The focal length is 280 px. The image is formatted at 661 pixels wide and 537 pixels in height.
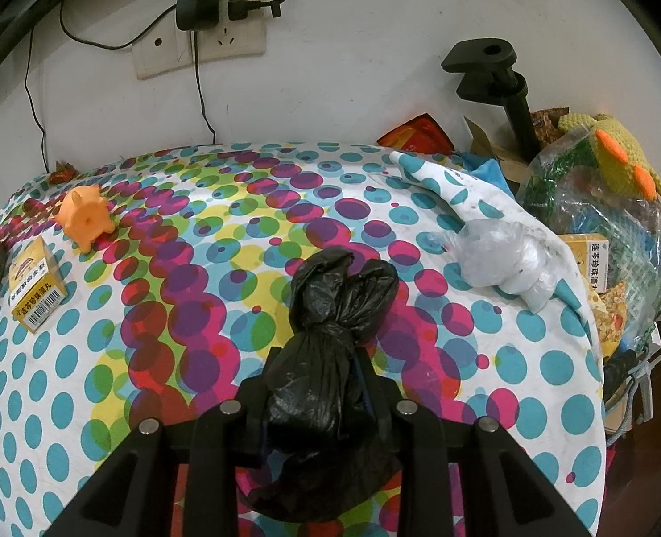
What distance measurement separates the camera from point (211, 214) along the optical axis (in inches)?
8.08

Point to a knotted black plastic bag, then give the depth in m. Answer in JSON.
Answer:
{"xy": [334, 331], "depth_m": 0.106}

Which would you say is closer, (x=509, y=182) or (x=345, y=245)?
(x=345, y=245)

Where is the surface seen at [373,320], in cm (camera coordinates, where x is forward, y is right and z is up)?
(11.7, 1.9, -2.3)

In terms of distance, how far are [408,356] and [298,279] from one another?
0.222 feet

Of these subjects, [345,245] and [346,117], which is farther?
[346,117]

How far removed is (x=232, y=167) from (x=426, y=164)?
0.191 m

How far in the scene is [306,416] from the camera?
2.82 inches

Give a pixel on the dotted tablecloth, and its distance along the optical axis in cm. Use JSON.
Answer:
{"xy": [187, 250], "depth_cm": 17.6}

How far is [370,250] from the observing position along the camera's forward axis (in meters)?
0.182

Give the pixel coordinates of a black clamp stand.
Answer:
(499, 76)

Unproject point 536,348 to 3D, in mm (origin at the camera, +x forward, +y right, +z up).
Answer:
(132, 131, -48)

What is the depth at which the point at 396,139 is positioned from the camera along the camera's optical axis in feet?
0.977

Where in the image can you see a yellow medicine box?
(38,288)

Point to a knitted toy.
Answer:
[611,157]

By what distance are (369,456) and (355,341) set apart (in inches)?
1.97

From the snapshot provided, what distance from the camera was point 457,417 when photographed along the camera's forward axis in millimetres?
108

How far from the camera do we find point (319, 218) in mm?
203

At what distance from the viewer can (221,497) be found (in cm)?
3.9

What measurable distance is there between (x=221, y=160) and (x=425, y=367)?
0.921 feet

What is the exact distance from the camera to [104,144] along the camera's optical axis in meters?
0.277

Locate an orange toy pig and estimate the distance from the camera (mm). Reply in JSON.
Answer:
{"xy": [87, 217], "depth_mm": 161}

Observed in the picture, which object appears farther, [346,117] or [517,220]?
[346,117]
